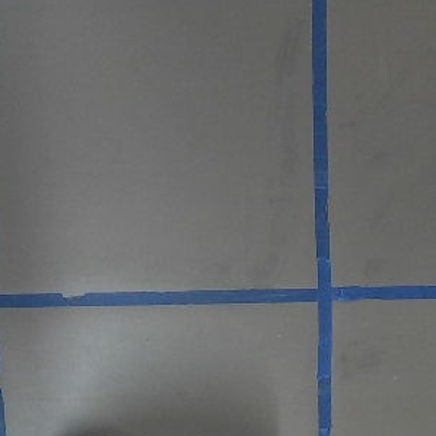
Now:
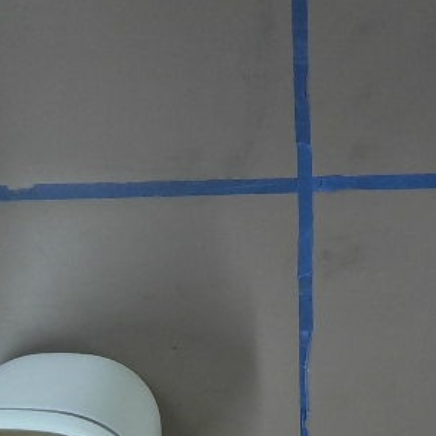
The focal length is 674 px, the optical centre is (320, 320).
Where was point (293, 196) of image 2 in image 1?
[314, 304]
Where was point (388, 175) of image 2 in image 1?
[403, 287]
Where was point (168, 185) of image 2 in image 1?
[201, 294]
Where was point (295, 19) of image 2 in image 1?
[317, 150]
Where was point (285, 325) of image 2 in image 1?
[305, 423]
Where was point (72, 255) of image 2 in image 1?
[115, 355]
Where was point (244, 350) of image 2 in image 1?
out of view
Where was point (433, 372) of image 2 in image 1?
out of view
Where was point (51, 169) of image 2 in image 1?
[100, 280]
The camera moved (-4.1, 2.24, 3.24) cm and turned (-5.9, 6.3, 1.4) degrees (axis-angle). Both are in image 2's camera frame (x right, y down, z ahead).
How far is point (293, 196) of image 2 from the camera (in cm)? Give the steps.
Match in image 1: (314, 304)
Lens distortion: small
Without the rotation = (314, 304) rotated by (5.9, -6.3, -1.4) degrees = (238, 235)
Disparity in x = 238 − 293 = -55 px
Pixels from centre = 238 − 320 = -82 px
Depth = (focal length × move right − pixels from centre × move ahead) ÷ disparity = (674 × (-4.1) − (-82) × 3.24) ÷ (-55) = (-2763.4 − (-265.68)) ÷ (-55) = -2497.72 ÷ (-55) = 45.4 cm
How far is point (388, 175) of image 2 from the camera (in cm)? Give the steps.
Match in image 1: (403, 287)
Lens distortion: small
Without the rotation = (403, 287) rotated by (5.9, -6.3, -1.4) degrees = (327, 216)
Disparity in x = 327 − 388 = -61 px
Pixels from centre = 327 − 320 = 7 px
Depth = (focal length × move right − pixels from centre × move ahead) ÷ disparity = (674 × (-4.1) − 7 × 3.24) ÷ (-61) = (-2763.4 − 22.68) ÷ (-61) = -2786.08 ÷ (-61) = 45.7 cm
